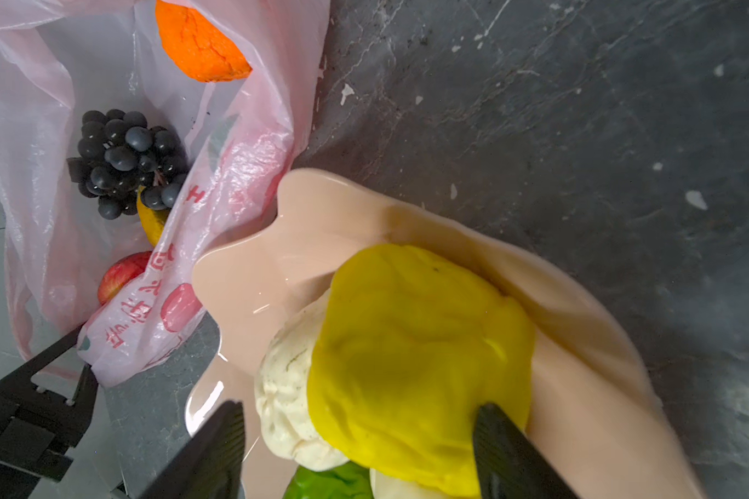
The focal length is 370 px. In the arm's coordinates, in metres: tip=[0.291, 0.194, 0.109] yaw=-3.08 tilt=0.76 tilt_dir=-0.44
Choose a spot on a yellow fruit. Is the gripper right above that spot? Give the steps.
Yellow fruit: at (415, 352)
Going straight down, the gripper lands at: (383, 395)
Offset right in the picture ≈ 0.004 m
Offset up in the picture ≈ 0.009 m
Picture right, in the arm's axes = (cos(yaw), sin(yaw)) = (cos(-3.08), sin(-3.08)) = (-0.998, -0.062)
Picture up, in the arm's axes = (-sin(yaw), cos(yaw)) = (0.062, -0.998)
Move = offset right × picture right + offset up × picture up = 0.004 × (-0.998, -0.062) + 0.009 × (0.062, -0.998) = (-0.003, -0.009) m
Target = tip + move = (0.291, 0.194) + (-0.003, -0.009) = (0.288, 0.185) m
Length of the move = √((-0.003)² + (-0.009)²) = 0.009 m
Lined up (within 0.02 m)? 0.009 < 0.02, so yes
